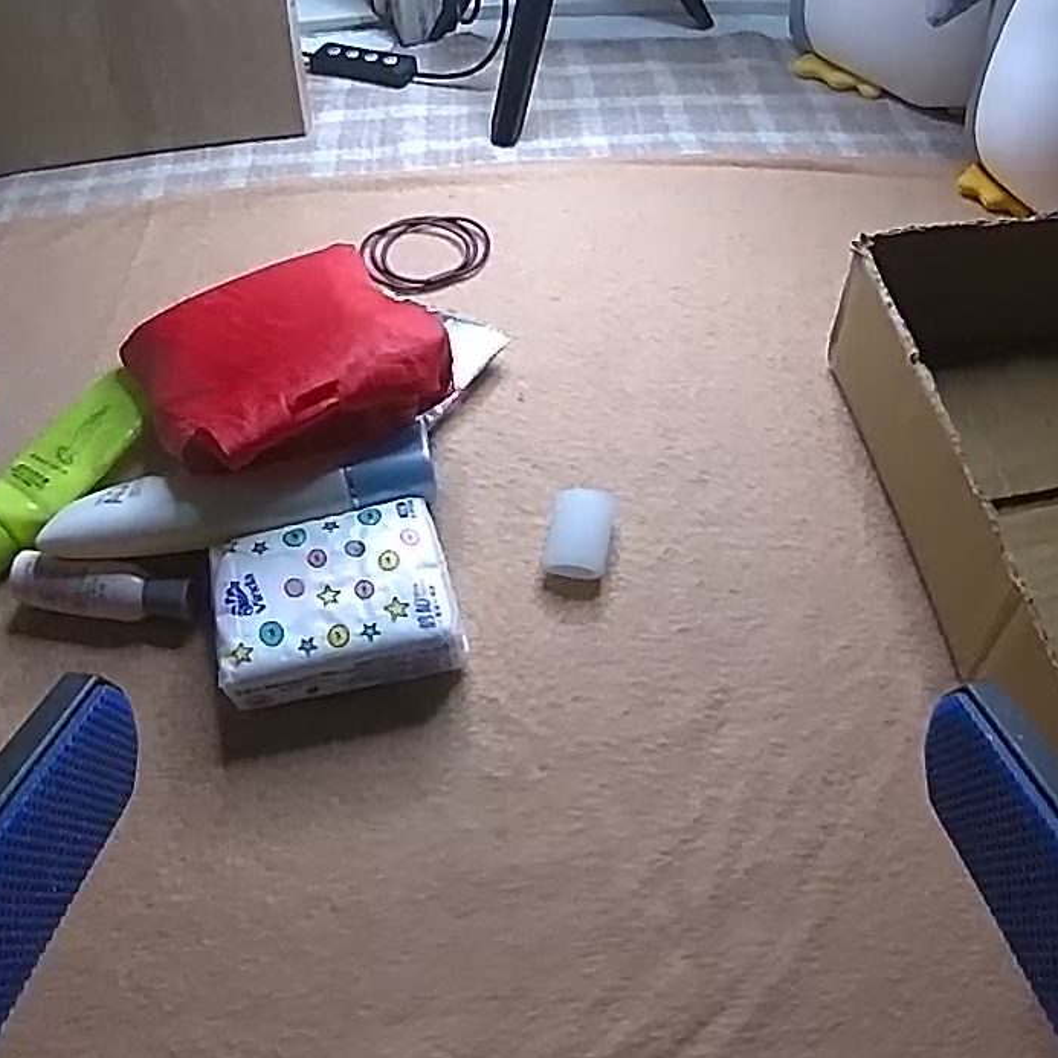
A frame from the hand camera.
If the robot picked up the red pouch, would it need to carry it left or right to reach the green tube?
left
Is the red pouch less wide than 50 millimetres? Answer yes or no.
no
